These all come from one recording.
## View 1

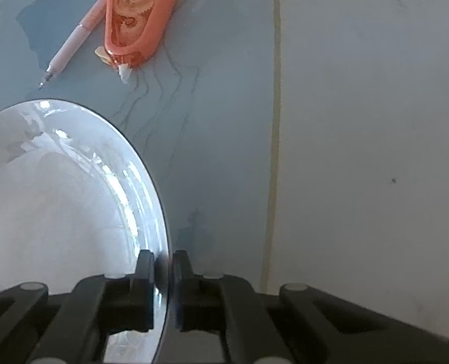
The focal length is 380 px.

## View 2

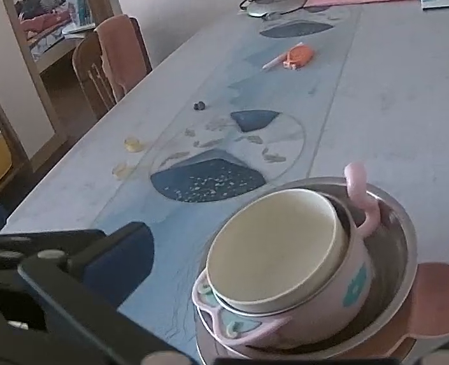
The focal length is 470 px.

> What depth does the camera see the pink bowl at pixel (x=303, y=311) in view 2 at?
I'd say 31.3 centimeters.
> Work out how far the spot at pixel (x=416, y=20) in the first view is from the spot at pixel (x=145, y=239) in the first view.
Just about 22.3 centimeters.
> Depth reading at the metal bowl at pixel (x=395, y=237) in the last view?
It's about 35.9 centimeters away.
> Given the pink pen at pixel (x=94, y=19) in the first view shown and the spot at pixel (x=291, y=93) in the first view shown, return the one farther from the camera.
That would be the pink pen at pixel (x=94, y=19) in the first view shown.
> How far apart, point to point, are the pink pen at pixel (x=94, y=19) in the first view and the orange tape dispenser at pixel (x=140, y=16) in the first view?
Close to 4.6 centimeters.
